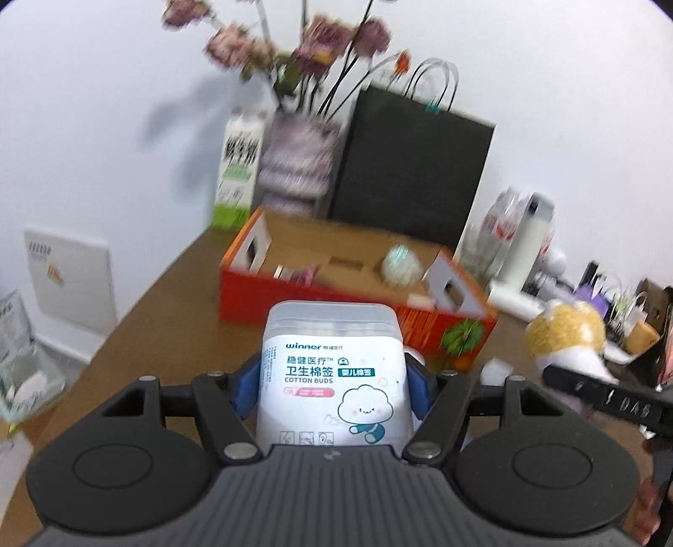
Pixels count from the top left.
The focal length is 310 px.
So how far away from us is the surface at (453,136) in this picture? 0.51 m
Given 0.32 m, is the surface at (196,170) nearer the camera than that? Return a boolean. False
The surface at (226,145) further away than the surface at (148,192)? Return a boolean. False
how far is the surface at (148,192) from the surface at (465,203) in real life 0.71 m
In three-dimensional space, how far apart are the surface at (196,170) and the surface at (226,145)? 0.17 m
